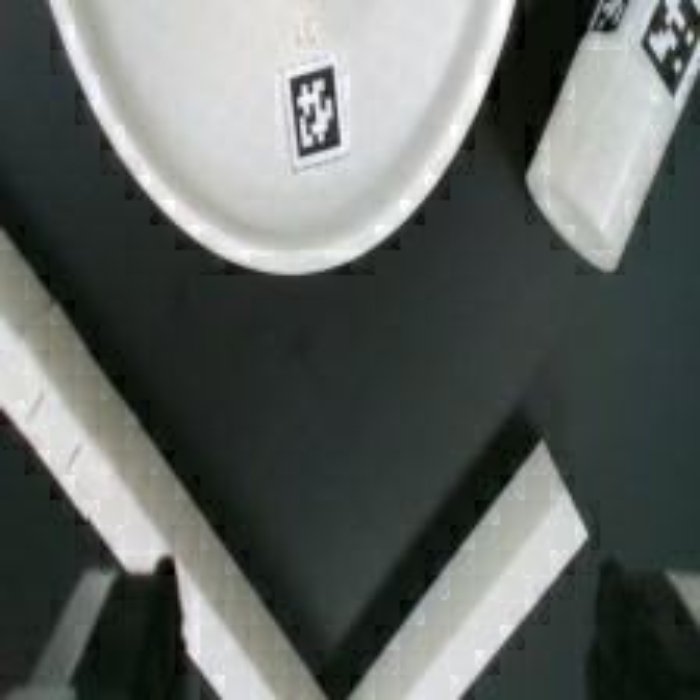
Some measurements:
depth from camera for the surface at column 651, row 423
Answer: Approximately 0.267 m.
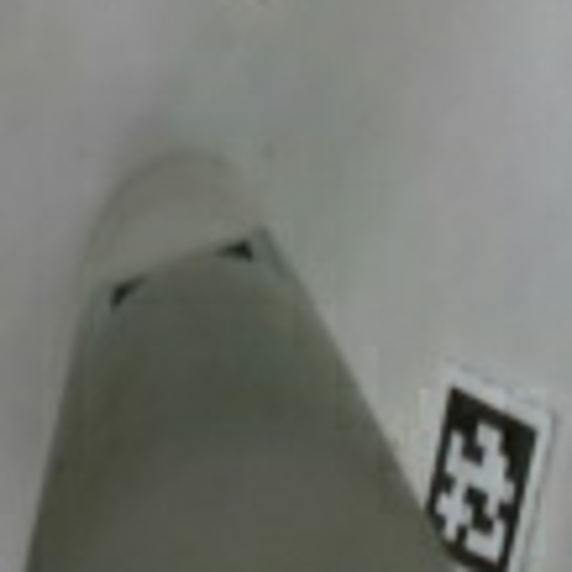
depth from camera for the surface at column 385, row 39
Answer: Approximately 0.158 m.
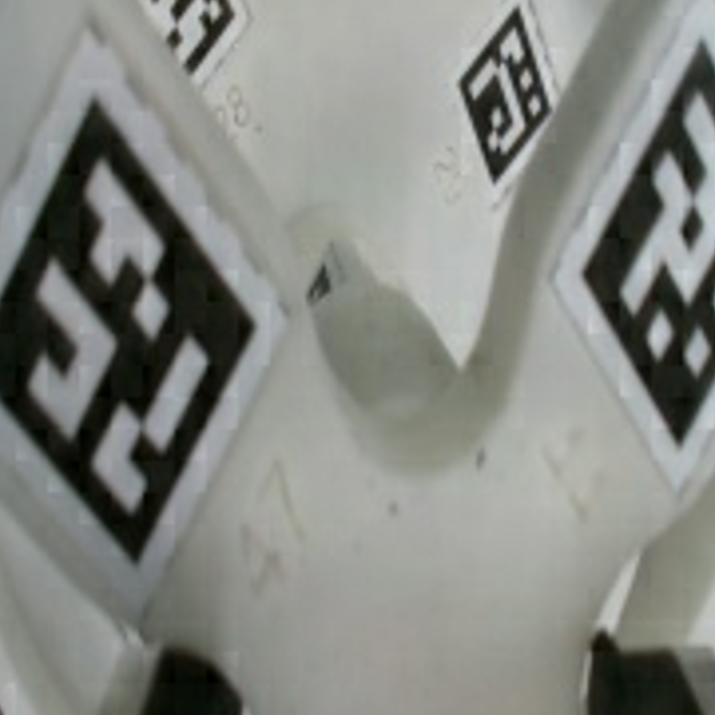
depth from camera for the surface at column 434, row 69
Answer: Approximately 0.173 m.
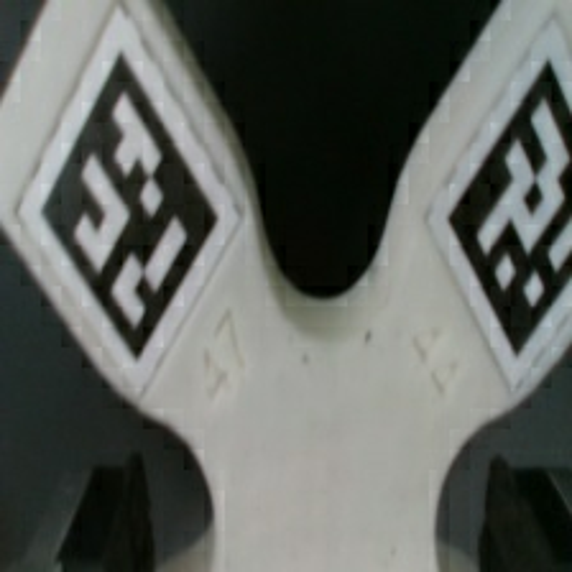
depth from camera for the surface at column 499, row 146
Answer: Approximately 0.061 m.
